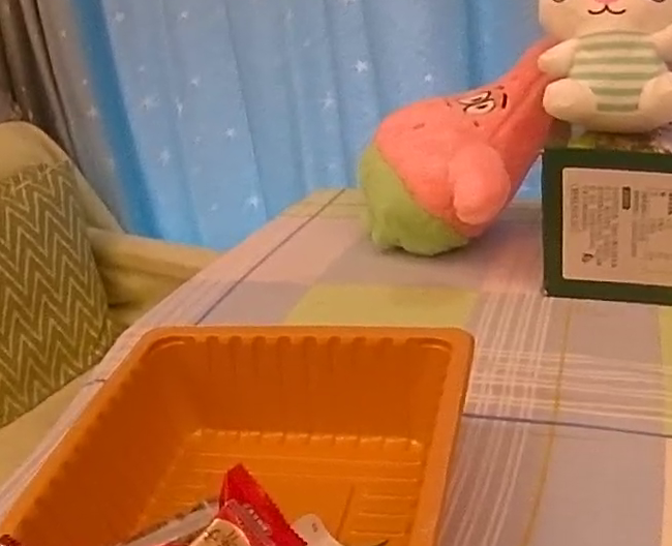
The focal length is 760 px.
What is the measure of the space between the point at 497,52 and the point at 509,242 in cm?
39.1

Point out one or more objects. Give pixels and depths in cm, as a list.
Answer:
- green box [669, 236]: 56.7 cm

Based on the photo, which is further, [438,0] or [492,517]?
[438,0]

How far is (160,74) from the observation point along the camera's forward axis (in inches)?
55.36

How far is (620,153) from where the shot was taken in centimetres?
56.0

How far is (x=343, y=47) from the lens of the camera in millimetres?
1112

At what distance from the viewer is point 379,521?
1.337 ft

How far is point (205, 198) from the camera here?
1479mm

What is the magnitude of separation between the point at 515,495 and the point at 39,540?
0.260 m

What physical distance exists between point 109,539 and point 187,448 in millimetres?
101

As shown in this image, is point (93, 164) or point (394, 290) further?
point (93, 164)

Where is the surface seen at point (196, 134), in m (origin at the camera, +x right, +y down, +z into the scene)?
(-0.258, -0.263, 1.418)

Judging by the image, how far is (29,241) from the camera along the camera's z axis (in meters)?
1.274

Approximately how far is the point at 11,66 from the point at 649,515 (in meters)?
1.584

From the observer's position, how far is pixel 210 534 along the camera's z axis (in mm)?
346

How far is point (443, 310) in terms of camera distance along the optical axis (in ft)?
2.036

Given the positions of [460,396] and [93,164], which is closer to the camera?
[460,396]

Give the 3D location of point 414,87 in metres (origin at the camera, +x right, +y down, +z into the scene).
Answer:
(0.102, -0.259, 1.049)
